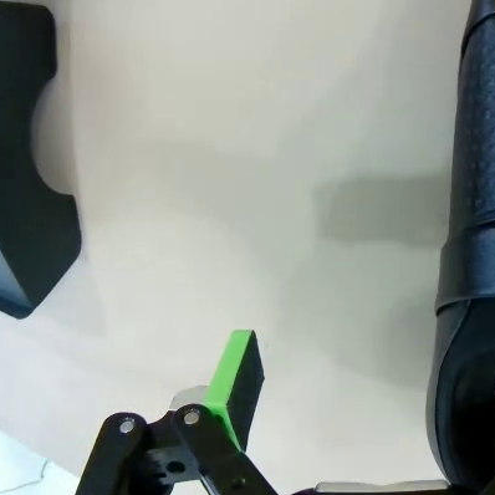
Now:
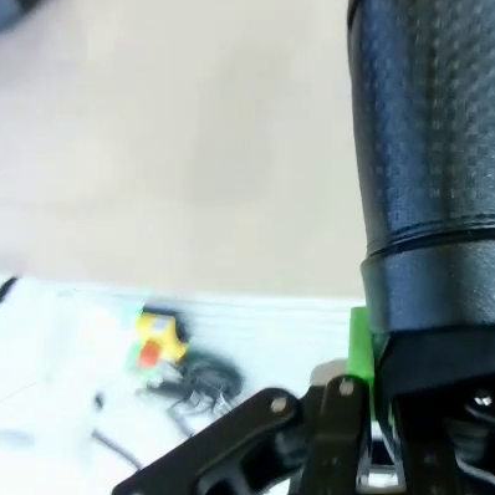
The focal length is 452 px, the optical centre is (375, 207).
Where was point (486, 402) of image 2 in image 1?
on the gripper
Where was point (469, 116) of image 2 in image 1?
moved
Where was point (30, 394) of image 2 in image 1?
out of view
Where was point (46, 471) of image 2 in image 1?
out of view
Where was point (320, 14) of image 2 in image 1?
[379, 401]
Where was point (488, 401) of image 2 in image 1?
on the gripper
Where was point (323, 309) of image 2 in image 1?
out of view
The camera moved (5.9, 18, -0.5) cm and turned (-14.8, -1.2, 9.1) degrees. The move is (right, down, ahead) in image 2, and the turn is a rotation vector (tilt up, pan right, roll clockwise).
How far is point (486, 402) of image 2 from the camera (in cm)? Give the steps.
Match in image 1: it moves with the camera, so can't triangulate
Depth by eye: about 10.5 cm
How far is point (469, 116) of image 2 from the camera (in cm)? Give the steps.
Match in image 1: it moved, so can't triangulate
Depth by eye: about 11.3 cm
